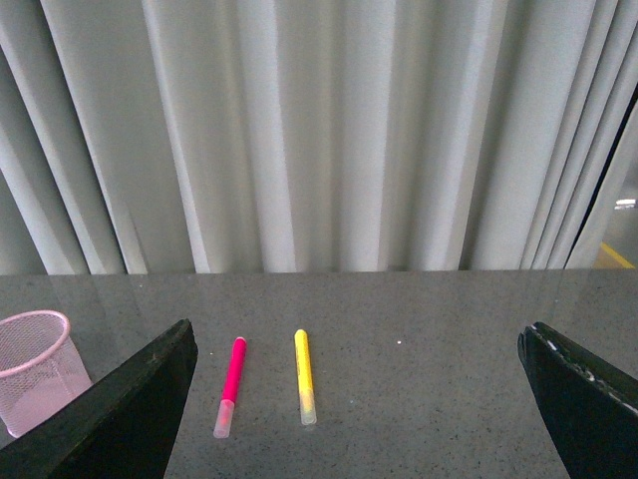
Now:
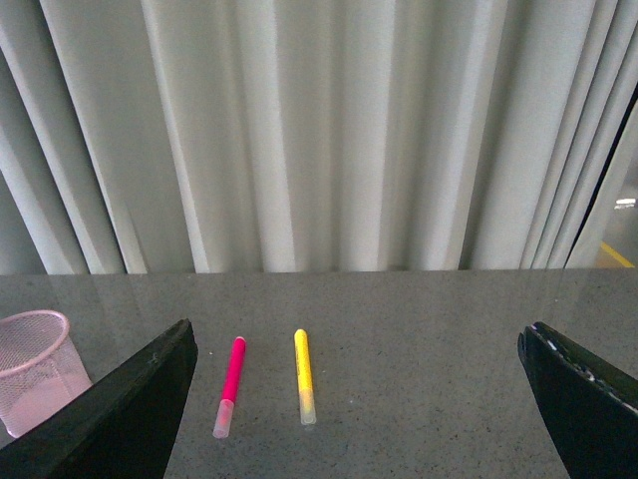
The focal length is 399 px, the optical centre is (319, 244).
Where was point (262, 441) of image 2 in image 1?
[263, 441]
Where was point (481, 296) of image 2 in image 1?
[482, 297]
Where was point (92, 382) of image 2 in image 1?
[92, 382]
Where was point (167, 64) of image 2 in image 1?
[168, 64]
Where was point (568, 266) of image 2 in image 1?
[568, 267]
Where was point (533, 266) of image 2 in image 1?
[533, 267]
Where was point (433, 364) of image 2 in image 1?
[433, 365]
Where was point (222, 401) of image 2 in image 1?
[223, 401]
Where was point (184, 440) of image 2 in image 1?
[185, 440]
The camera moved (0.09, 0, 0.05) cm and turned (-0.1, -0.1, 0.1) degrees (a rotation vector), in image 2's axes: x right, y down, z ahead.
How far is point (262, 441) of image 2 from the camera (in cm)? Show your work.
Match in image 1: (263, 441)
Lens distortion: small
With the camera's turn undone = (263, 441) rotated by (0.1, 0.1, -0.1) degrees = (264, 440)
Disparity in x = 264 − 262 = 2 px, too small to triangulate
Depth ≈ 39.0 cm
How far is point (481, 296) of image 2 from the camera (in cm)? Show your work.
Match in image 1: (482, 297)
Lens distortion: small
With the camera's turn undone = (482, 297) rotated by (0.1, 0.1, -0.1) degrees = (483, 296)
Disparity in x = 483 − 481 = 2 px, too small to triangulate
Depth ≈ 60.2 cm
